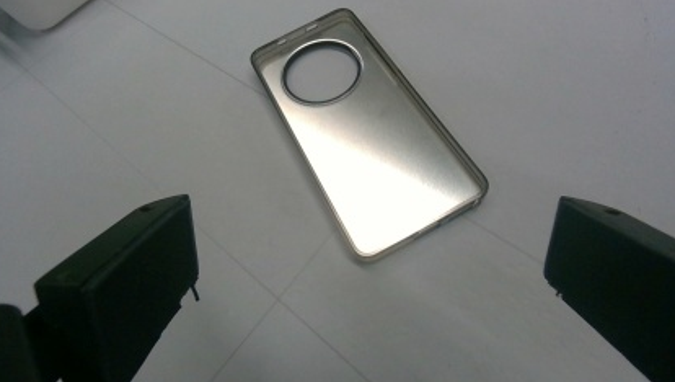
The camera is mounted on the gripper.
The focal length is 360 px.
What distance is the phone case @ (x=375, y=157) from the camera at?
Roughly 8.2 inches from the viewpoint.
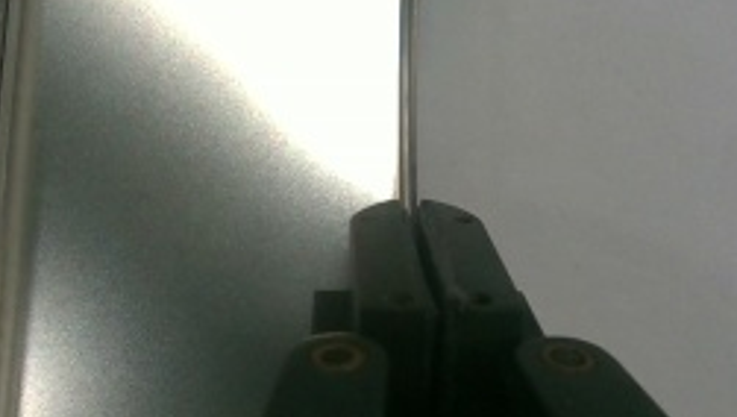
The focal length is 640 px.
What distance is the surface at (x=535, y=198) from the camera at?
Roughly 5.1 inches from the viewpoint.
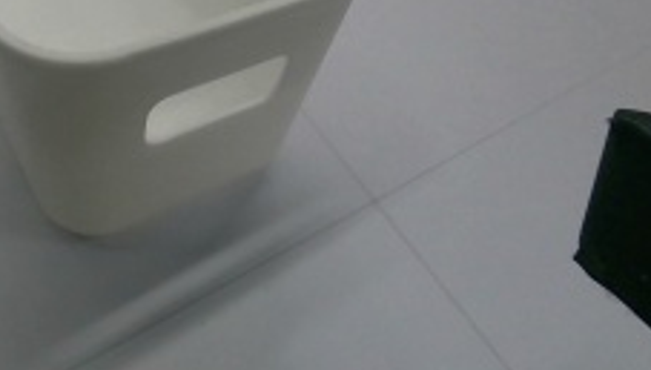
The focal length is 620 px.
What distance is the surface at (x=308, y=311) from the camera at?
Roughly 8.0 inches from the viewpoint.
